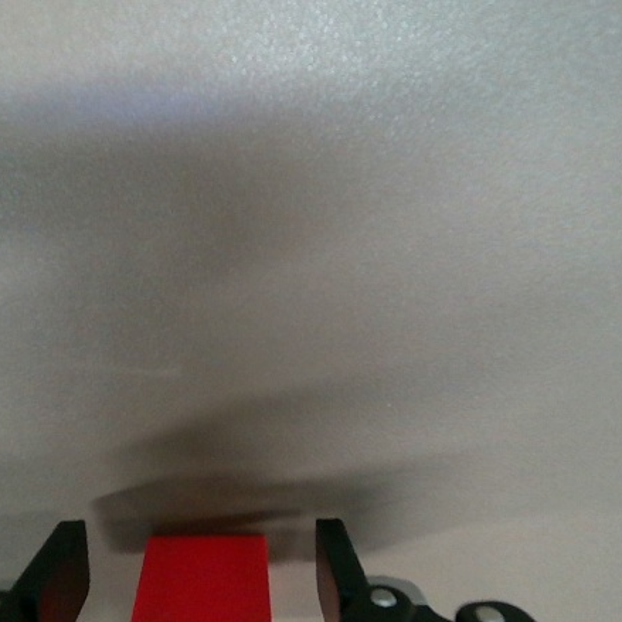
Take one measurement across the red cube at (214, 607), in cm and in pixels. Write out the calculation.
Actual size ~ 3.4 cm
Opposite edges: (133, 607), (269, 607)
Size in pixels = 269 - 133 = 136 px
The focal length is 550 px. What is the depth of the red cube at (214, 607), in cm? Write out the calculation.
Distance = focal length * actual size / size in pixels = 550 * 3.4 / 136 = 13.8 cm
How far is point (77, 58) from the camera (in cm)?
11.3
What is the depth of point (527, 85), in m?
0.12
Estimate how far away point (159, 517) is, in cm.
15.8
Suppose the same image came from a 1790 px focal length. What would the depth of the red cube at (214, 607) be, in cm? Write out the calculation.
Distance = focal length * actual size / size in pixels = 1790 * 3.4 / 136 = 44.8 cm
